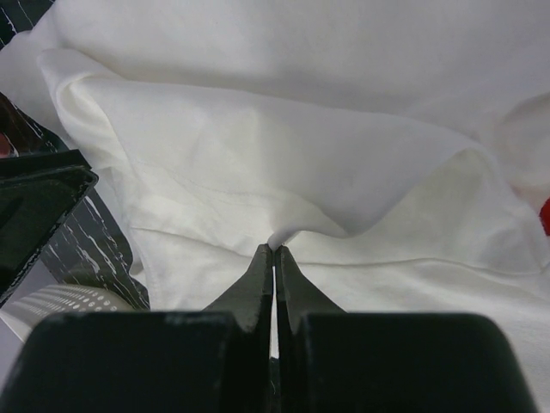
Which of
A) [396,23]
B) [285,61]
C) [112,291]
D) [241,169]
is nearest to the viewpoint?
[396,23]

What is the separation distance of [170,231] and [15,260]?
0.270 ft

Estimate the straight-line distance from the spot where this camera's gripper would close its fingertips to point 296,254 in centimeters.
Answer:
1.5

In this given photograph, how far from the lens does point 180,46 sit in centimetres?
13.7

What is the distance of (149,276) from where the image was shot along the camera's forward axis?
26.8cm

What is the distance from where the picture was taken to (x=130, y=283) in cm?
36.6

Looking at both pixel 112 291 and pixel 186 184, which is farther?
pixel 112 291

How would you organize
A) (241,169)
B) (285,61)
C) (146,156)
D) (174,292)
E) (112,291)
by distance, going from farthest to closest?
(112,291) → (174,292) → (146,156) → (241,169) → (285,61)

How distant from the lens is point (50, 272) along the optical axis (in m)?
0.575

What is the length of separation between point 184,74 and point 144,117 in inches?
1.02

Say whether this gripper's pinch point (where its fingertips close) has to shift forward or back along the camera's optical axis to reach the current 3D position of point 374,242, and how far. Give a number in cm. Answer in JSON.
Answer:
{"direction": "back", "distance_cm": 1.9}

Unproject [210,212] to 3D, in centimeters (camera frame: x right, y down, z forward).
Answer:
(-3.7, 0.1, 18.1)

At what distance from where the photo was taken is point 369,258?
138mm

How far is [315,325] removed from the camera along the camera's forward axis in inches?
1.32

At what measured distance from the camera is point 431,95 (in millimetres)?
95

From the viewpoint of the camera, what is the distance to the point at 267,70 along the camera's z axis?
0.400 feet

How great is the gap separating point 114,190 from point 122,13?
12.7 centimetres

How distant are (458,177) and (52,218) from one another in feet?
0.643

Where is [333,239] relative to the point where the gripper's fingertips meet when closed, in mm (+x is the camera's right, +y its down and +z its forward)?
(25, -7, -7)

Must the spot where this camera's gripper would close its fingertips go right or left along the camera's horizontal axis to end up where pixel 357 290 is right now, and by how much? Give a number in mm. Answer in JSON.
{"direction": "right", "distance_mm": 37}

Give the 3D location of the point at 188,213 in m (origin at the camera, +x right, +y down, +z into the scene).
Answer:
(-0.053, 0.002, 0.197)

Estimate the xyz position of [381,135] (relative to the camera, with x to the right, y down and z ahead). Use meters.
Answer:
(0.032, -0.024, 0.106)

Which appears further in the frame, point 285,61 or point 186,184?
point 186,184

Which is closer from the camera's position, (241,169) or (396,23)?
(396,23)

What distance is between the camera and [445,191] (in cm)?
10.4

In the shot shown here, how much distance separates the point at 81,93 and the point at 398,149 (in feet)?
0.488

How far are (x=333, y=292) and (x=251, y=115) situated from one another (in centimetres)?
8.9
